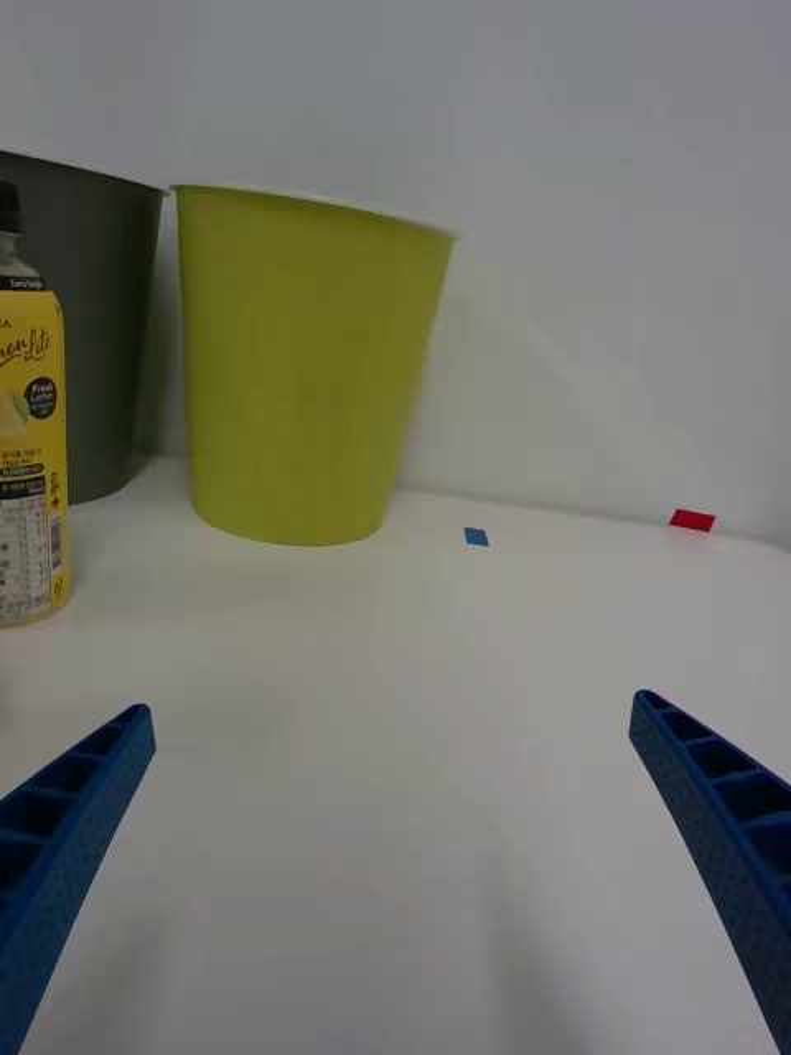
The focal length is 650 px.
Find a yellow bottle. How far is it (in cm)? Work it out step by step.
Pixel: (28, 455)
Edge pixels: (34, 271), (34, 620)
Size in pixels = 620 − 271 = 349 px
Actual size ≈ 17.0 cm
Depth = focal length × actual size ÷ size in pixels = 650 × 17.0 ÷ 349 = 31.7 cm
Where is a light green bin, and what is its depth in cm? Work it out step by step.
Pixel: (305, 361)
Edge pixels: (256, 540), (317, 201)
Size in pixels = √((317 − 256)² + (540 − 201)²) = 344 px
Actual size ≈ 22.8 cm
Depth = focal length × actual size ÷ size in pixels = 650 × 22.8 ÷ 344 = 43.1 cm
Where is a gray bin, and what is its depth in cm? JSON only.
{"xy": [78, 315], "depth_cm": 42.8}
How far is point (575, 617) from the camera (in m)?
0.44
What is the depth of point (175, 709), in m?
0.29
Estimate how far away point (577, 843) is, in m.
0.25
